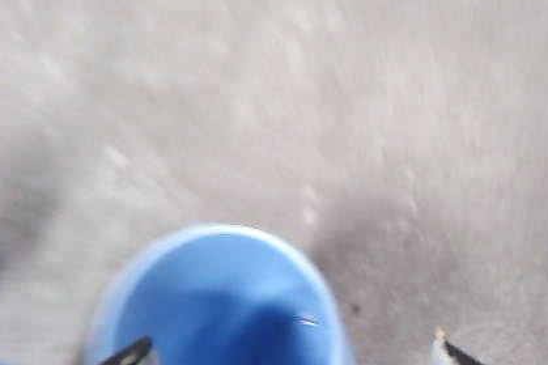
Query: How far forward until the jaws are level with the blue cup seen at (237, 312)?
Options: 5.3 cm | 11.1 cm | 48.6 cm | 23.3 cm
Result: 11.1 cm
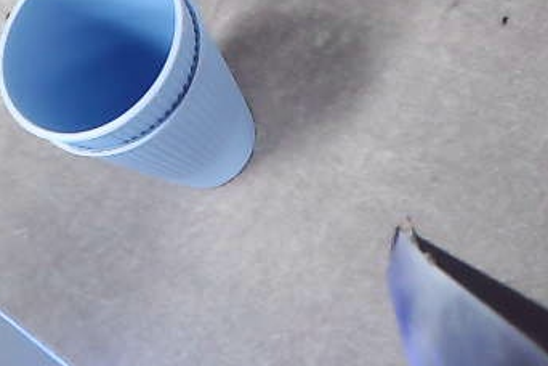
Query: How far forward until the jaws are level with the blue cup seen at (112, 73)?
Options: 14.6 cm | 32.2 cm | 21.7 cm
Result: 21.7 cm
